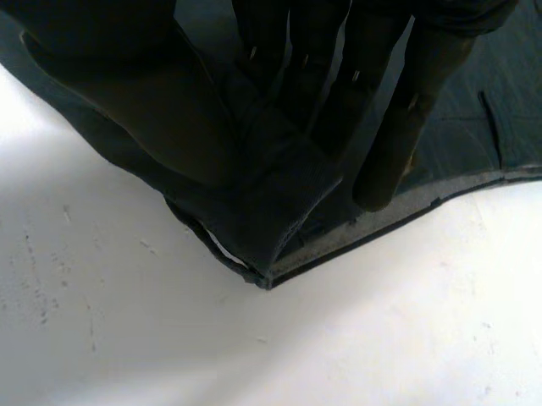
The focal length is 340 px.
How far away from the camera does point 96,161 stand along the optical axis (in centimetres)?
14.4

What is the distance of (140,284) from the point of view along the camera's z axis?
0.455 ft

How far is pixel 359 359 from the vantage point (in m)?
0.161

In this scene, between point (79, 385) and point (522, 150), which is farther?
point (522, 150)

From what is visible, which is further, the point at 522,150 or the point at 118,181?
the point at 522,150

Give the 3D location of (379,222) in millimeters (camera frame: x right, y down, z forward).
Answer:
(59, 12, 178)

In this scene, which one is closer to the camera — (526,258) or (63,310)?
(63,310)

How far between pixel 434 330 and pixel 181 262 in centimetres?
14.0

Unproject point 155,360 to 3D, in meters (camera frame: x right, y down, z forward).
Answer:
(-0.046, 0.065, 0.135)

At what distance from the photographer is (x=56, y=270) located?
0.133 metres

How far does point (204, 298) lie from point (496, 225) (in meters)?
0.187

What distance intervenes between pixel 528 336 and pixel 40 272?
264 mm

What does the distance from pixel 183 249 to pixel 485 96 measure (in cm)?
21.9

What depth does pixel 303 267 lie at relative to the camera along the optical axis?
0.520 ft

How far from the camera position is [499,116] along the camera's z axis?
0.221 meters

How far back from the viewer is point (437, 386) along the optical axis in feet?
0.568

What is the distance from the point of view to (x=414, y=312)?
0.584 feet

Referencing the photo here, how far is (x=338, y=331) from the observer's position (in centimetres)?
16.0

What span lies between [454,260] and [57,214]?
207mm

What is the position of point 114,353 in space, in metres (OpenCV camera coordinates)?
(-0.061, 0.061, 0.132)

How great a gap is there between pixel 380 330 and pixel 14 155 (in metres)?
0.185
